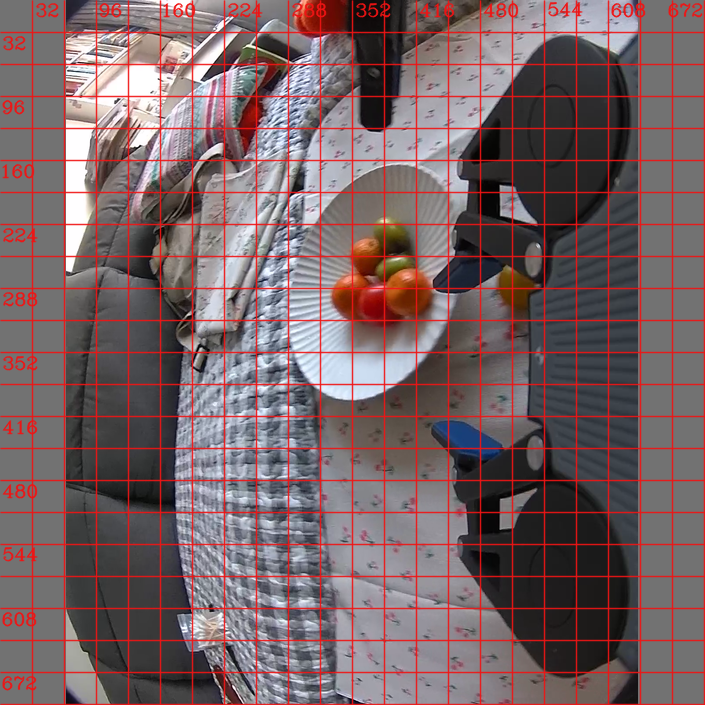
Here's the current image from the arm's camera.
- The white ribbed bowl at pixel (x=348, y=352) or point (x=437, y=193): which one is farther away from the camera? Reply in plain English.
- The white ribbed bowl at pixel (x=348, y=352), it's more distant.
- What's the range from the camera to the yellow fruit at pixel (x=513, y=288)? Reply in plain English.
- Estimated at 19.2 centimeters.
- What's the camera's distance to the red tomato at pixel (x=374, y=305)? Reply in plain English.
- The camera is 26.2 centimeters from the red tomato at pixel (x=374, y=305).
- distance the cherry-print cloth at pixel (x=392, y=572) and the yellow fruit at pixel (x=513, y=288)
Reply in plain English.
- Estimated: 25.5 centimeters.
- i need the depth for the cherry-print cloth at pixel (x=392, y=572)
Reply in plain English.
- Its depth is about 24.8 centimeters.
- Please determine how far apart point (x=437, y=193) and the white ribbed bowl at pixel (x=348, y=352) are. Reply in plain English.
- About 16.0 centimeters.
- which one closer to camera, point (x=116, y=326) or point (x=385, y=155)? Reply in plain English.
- Point (x=385, y=155) is in front.
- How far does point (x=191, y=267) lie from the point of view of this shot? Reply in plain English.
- About 58.7 centimeters from the camera.
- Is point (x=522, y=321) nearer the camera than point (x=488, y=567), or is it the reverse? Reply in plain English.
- That would be point (x=488, y=567).
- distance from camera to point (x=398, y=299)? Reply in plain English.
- I'd say 23.3 centimeters.
